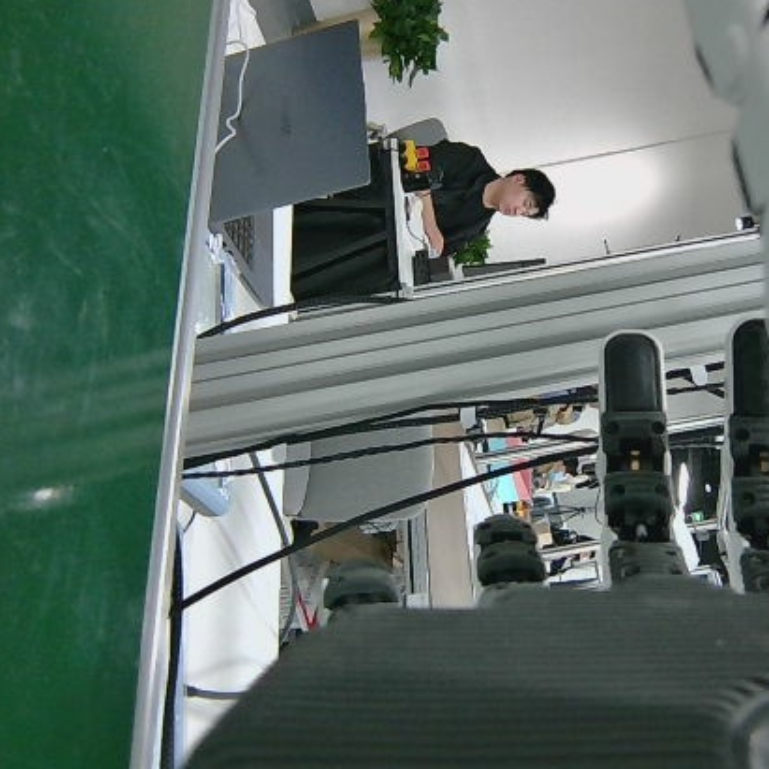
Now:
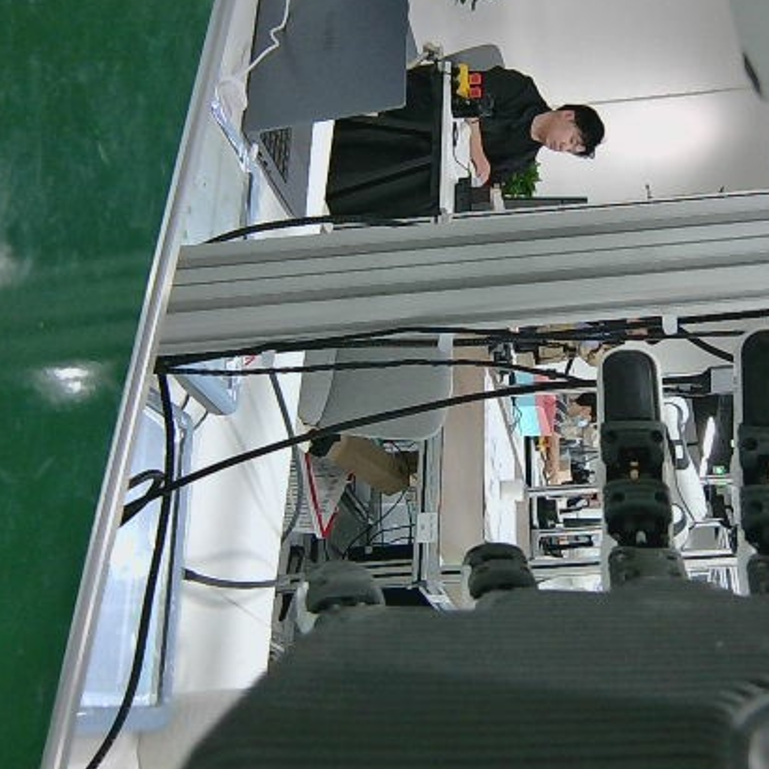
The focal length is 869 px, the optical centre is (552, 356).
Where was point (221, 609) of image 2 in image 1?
hidden
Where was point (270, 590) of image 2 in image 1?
hidden
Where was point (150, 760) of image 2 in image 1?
out of view
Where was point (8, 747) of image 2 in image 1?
out of view
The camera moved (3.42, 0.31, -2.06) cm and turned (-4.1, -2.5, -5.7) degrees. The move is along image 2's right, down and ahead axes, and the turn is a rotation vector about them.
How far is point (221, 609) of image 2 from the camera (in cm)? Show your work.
In image 1: hidden, so can't triangulate
Estimated depth: about 101.0 cm
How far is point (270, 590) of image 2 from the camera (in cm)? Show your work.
In image 1: hidden, so can't triangulate
Estimated depth: about 115.7 cm
